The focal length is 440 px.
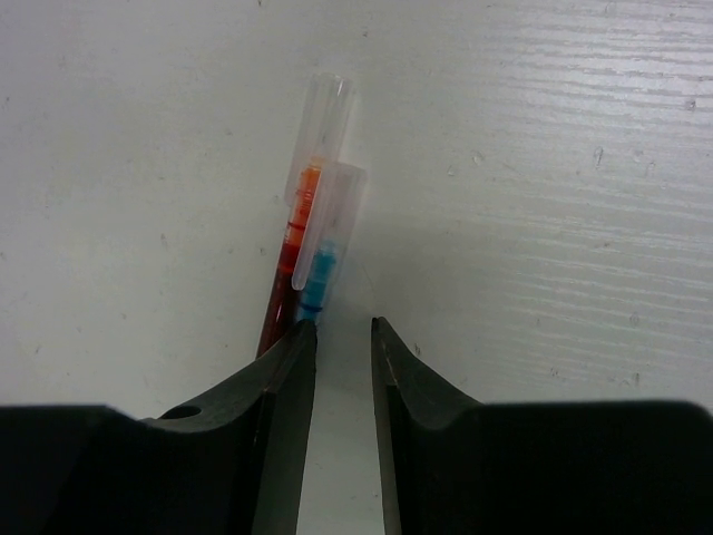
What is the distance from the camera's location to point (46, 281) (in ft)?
0.629

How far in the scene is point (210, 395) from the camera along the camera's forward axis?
8.5cm

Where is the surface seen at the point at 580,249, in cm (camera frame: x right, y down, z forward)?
(6.7, -0.7, 13.3)

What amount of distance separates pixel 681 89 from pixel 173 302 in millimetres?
183

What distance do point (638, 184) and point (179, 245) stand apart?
157 millimetres

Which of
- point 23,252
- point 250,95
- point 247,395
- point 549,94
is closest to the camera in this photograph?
point 247,395

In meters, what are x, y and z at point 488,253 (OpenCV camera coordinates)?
(0.041, -0.005, 0.140)

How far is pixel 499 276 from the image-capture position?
0.140m

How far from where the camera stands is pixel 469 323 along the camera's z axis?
14.5 centimetres

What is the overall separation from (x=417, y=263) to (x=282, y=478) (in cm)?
8.0

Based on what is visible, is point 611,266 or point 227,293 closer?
point 611,266

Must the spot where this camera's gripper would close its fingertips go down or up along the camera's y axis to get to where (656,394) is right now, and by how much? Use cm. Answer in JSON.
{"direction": "down", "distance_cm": 1.9}

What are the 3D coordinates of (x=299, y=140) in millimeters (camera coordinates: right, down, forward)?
(-20, -44, 150)

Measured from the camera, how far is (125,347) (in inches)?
7.30

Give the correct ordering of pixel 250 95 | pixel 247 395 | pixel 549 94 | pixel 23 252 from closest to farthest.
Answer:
pixel 247 395 → pixel 549 94 → pixel 250 95 → pixel 23 252

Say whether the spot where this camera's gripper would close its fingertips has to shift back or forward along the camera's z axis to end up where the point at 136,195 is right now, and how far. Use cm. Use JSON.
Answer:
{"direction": "forward", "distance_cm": 2.2}

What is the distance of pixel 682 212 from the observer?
0.124 m

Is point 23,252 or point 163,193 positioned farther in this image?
point 23,252

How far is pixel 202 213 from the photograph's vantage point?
0.165m

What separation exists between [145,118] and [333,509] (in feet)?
0.547

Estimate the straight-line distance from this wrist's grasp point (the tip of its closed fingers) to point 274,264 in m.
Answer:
0.035

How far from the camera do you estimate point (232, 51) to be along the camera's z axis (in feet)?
0.497

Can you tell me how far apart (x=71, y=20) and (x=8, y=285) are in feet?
0.388

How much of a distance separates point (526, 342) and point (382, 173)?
72 millimetres

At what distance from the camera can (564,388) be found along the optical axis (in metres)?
0.140

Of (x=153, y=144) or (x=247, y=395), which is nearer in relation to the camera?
(x=247, y=395)

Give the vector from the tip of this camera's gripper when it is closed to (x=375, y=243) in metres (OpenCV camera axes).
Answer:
(0.011, -0.028, 0.000)
